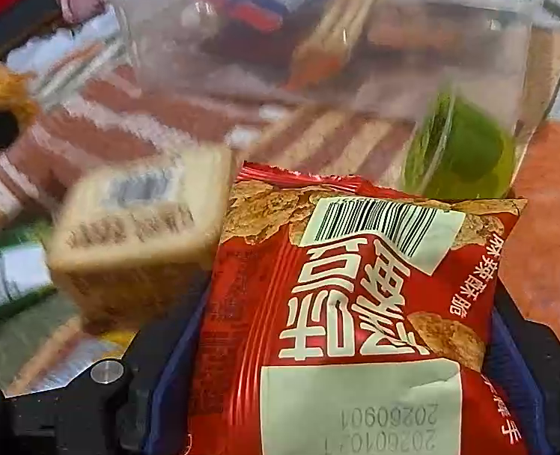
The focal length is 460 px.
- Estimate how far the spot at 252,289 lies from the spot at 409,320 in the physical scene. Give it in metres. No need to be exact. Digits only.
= 0.03
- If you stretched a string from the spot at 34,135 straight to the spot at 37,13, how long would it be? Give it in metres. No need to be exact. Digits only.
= 1.02
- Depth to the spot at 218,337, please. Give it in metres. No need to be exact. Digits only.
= 0.09
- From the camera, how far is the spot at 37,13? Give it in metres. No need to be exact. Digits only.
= 1.05
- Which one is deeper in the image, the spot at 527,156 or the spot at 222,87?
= spot at 222,87
